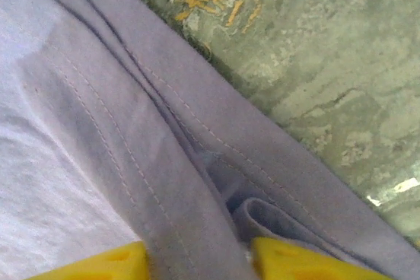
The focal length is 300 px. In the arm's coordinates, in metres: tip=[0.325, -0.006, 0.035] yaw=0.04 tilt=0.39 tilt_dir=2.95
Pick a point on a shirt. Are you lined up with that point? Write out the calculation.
Shirt: at (183, 210)
Where the gripper would land: (202, 253)
Error right in the picture ≈ -0.004 m
Error up in the picture ≈ 0.017 m
Picture right, in the arm's axes = (cos(yaw), sin(yaw)) = (cos(0.04), sin(0.04)) = (0.999, 0.040)
Picture up, in the arm's axes = (-sin(yaw), cos(yaw)) = (-0.040, 0.999)
Move = error right × picture right + error up × picture up = -0.004 × (0.999, 0.040) + 0.017 × (-0.040, 0.999) = (-0.005, 0.017) m
Goal = tip + move = (0.325, -0.006) + (-0.005, 0.017) = (0.320, 0.011) m
Length of the move = √((-0.005)² + 0.017²) = 0.018 m
Lined up (within 0.02 m)? 0.018 < 0.02, so yes
